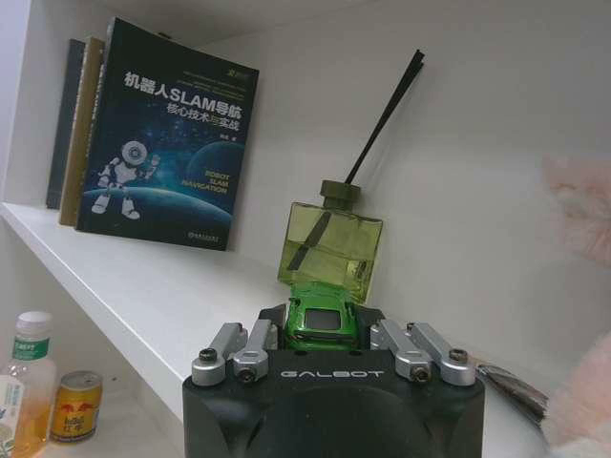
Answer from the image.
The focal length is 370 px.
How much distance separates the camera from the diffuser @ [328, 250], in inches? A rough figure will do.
About 14in.
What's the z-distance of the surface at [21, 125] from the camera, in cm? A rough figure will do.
About 49cm.
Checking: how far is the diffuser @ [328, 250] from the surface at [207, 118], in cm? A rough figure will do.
About 26cm.
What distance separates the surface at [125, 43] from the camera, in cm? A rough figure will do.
About 42cm.
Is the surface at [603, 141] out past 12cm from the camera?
Yes.
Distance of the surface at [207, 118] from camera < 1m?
Yes.
